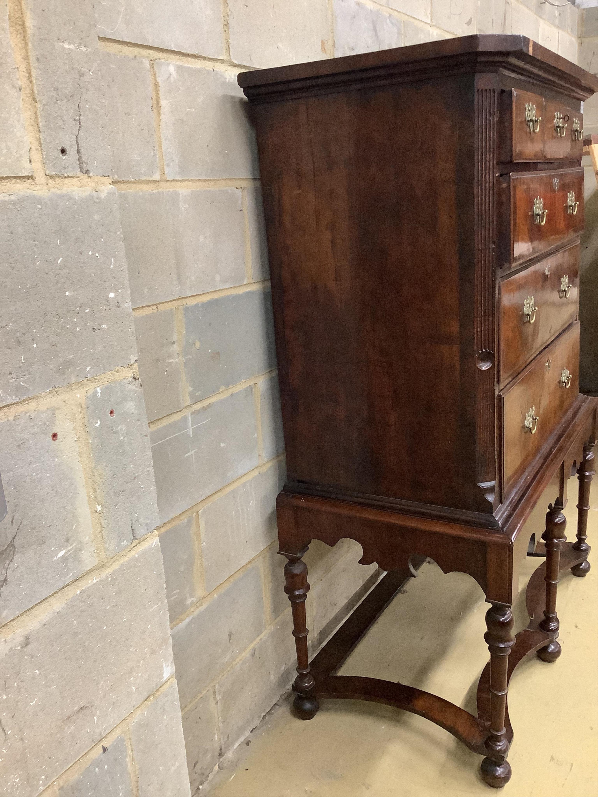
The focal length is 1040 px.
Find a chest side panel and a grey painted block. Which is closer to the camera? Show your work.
Chest side panel: pixel (376, 286), depth ≈ 199.2 cm
Grey painted block: pixel (122, 463), depth ≈ 158.2 cm
Compare the depths: 158.2 < 199.2
Answer: grey painted block
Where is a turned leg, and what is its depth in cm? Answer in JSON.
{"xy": [498, 694], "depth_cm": 207.4}
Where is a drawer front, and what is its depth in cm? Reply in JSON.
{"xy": [539, 402], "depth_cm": 218.3}
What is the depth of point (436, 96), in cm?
183.7
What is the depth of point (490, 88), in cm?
181.3
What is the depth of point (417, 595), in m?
2.789
